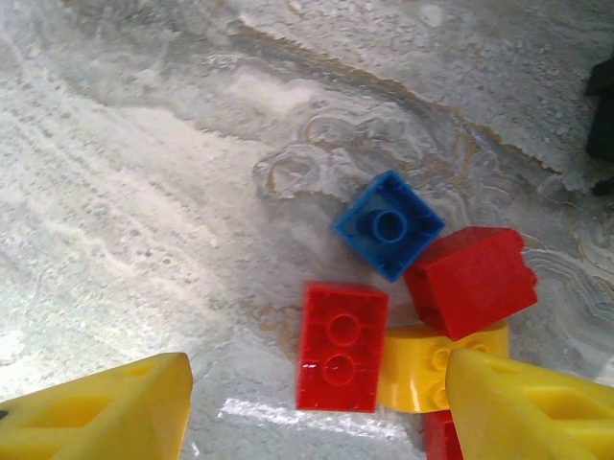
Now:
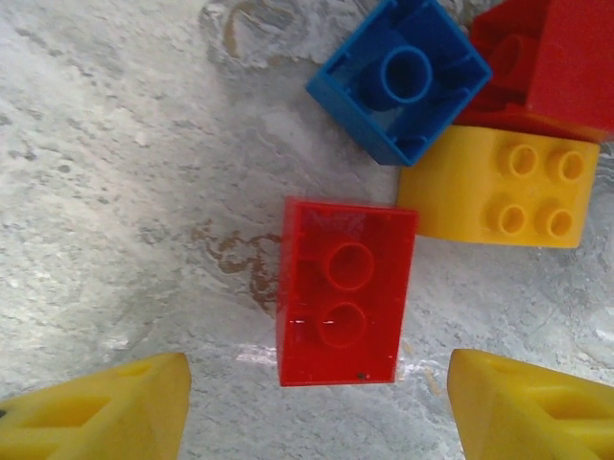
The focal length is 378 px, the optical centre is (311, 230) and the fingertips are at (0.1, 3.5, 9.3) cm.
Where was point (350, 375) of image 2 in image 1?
[344, 405]
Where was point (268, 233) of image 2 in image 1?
[291, 304]
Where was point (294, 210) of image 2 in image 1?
[307, 289]
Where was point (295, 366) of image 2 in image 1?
[306, 396]
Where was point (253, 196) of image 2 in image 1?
[283, 280]
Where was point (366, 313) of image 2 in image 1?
[355, 362]
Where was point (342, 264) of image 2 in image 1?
[339, 328]
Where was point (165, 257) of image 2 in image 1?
[223, 319]
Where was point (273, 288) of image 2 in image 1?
[294, 343]
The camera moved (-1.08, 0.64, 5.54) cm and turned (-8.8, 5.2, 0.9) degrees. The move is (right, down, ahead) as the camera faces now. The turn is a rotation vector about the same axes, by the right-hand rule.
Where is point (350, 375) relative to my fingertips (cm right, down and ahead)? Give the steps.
Match in image 1: (344, 405)
Lens distortion: small
With the camera's turn undone = (344, 405) rotated by (8.8, -5.2, -0.9) degrees = (311, 338)
Disparity in x = 311 - 350 = -39 px
Pixels from centre = 311 - 311 = 0 px
Depth = (focal length * move right - pixels from centre * move ahead) / disparity = (378 * (-1.08) - 0 * 5.54) / (-39) = (-408.24 - 0) / (-39) = -408.24 / (-39) = 10.5 cm
Right of the camera = (x - centre x) * depth / focal length = (350 - 311) * 10.5 / 378 = 1.1 cm
Down from the camera = (y - centre y) * depth / focal length = (375 - 230) * 10.5 / 378 = 4.0 cm
Offset = (right, down, depth) - fingertips = (1.1, 4.0, 10.5) - (0.1, 3.5, 9.3) = (1.0, 0.5, 1.2) cm
Between the fingers? maybe
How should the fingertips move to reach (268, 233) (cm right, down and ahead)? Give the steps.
Match in image 1: (291, 304)
Lens distortion: small
With the camera's turn undone = (291, 304) rotated by (8.8, -5.2, -0.9) degrees = (258, 246)
Disparity in y = 246 - 233 = 13 px
Pixels from centre = 246 - 230 = 16 px
Depth = (focal length * move down - pixels from centre * move ahead) / disparity = (378 * 0.64 - 16 * 5.54) / 13 = (241.92 - 88.64) / 13 = 153.28 / 13 = 11.8 cm
Right of the camera = (x - centre x) * depth / focal length = (268 - 311) * 11.8 / 378 = -1.3 cm
Down from the camera = (y - centre y) * depth / focal length = (233 - 230) * 11.8 / 378 = 0.1 cm
Offset = (right, down, depth) - fingertips = (-1.3, 0.1, 11.8) - (0.1, 3.5, 9.3) = (-1.4, -3.4, 2.5) cm
Between the fingers? no
